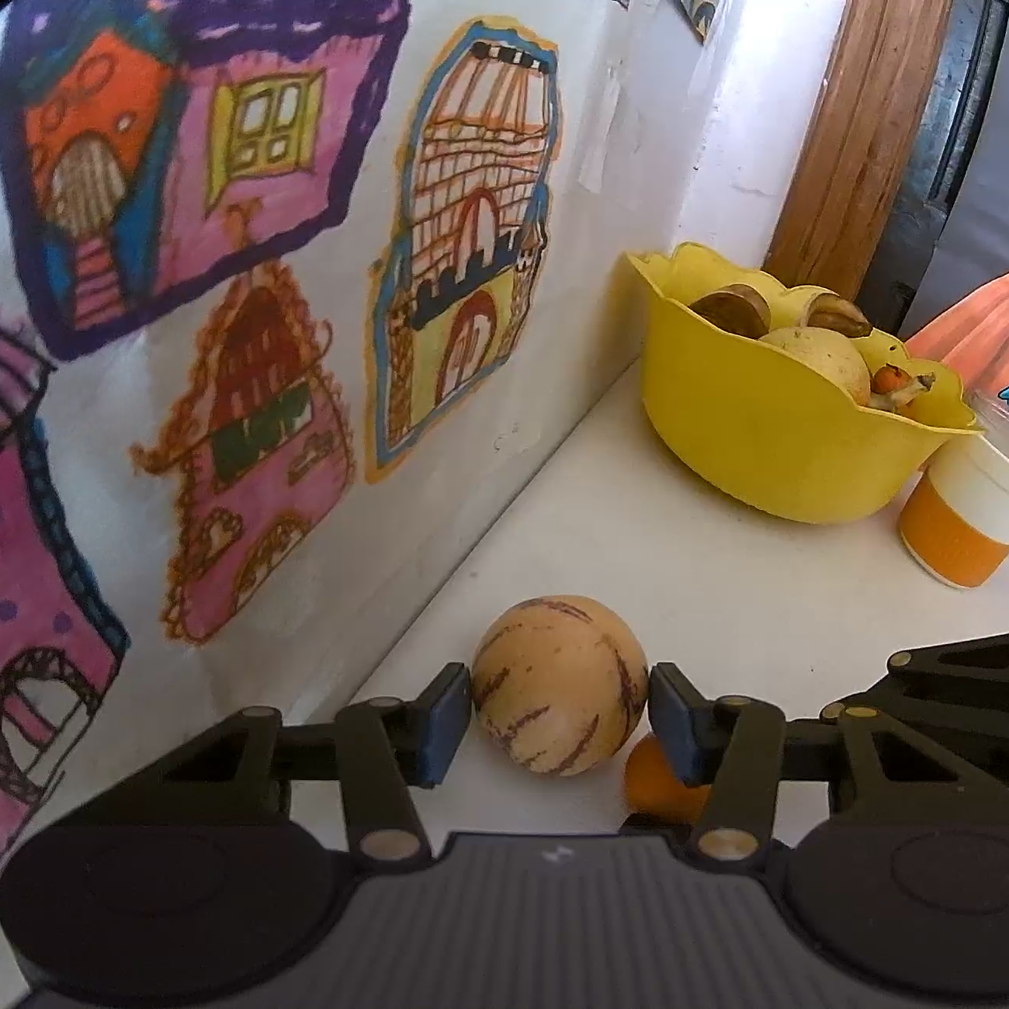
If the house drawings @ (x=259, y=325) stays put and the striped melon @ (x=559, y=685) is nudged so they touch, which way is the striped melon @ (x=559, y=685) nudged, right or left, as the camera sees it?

left

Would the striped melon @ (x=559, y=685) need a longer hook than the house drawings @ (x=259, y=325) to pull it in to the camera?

yes

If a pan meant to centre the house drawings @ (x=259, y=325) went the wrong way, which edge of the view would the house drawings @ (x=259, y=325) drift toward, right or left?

left

